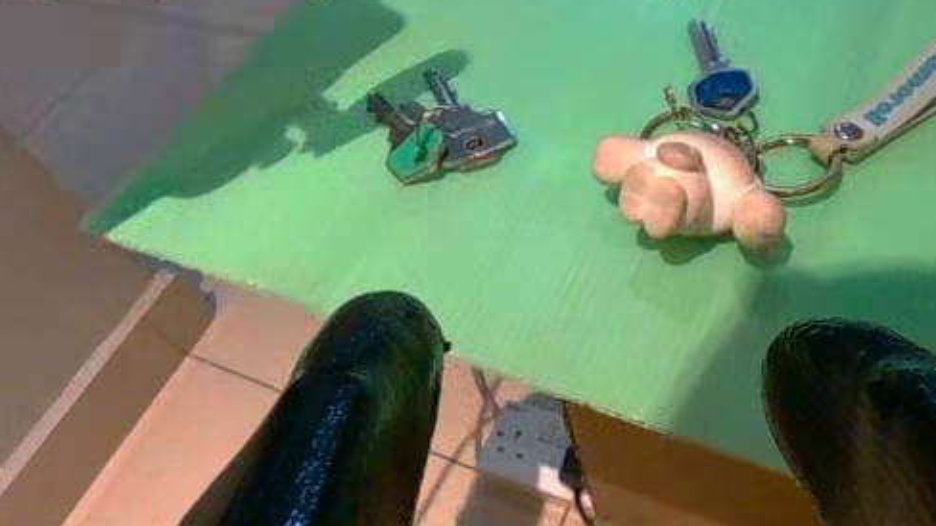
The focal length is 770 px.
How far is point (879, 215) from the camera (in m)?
0.20
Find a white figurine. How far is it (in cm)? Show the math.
Location: (689, 185)
Edges: (595, 175), (778, 198)
Size in pixels = √((778 - 595)² + (198 - 175)²) = 184 px
Real size ≈ 4.9 cm
Depth = focal length × real size / size in pixels = 770 × 4.9 / 184 = 20.5 cm
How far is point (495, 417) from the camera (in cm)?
81.4
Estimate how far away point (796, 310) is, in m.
0.19
